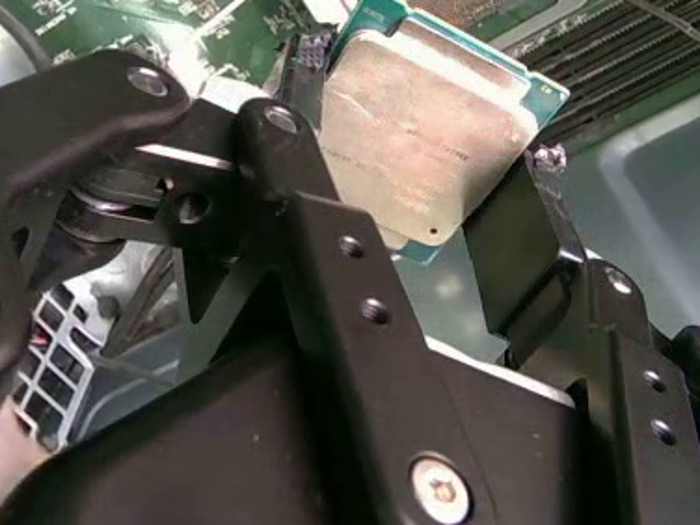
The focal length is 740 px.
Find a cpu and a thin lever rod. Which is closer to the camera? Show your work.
Cpu: at (423, 133), depth ≈ 14.8 cm
Thin lever rod: at (689, 30), depth ≈ 25.3 cm
Depths: 14.8 < 25.3
Closer to the camera: cpu
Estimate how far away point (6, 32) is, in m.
0.269
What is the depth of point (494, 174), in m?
0.152
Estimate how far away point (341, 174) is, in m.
0.152
